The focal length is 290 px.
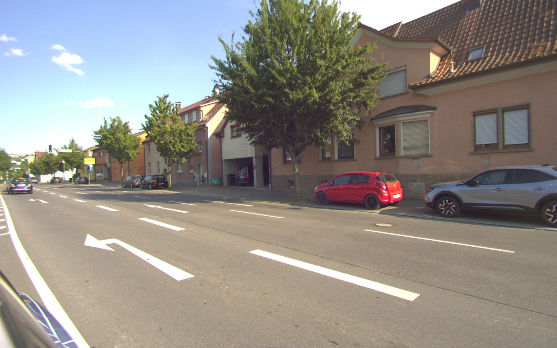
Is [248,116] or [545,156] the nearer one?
[545,156]

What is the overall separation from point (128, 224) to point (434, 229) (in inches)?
364

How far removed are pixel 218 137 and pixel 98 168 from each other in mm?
48974

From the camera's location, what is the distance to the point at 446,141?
12.3m

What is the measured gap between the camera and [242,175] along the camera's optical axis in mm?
24288

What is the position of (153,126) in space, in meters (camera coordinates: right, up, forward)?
(-10.50, 3.93, 25.21)

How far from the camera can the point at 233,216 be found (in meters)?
10.7

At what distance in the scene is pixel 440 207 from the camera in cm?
929

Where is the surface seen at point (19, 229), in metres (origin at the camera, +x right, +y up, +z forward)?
(-7.60, -1.64, 8.62)

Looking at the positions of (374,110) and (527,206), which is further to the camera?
(374,110)

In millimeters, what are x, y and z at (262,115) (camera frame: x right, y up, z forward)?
(-572, 2732, 14222)

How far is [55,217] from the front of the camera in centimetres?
1120

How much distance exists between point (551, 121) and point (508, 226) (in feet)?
15.7

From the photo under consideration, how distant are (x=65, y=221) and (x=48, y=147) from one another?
4664 centimetres

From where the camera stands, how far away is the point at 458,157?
11.9 m

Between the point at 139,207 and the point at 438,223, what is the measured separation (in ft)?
43.8

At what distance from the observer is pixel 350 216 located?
10461 mm

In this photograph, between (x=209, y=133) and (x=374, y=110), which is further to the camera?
(x=209, y=133)

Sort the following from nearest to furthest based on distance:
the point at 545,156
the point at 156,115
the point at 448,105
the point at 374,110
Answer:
1. the point at 545,156
2. the point at 448,105
3. the point at 374,110
4. the point at 156,115

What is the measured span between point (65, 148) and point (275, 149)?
194ft

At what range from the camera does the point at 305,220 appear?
376 inches

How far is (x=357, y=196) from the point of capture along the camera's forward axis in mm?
11612

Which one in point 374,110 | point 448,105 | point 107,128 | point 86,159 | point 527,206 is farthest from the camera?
point 86,159
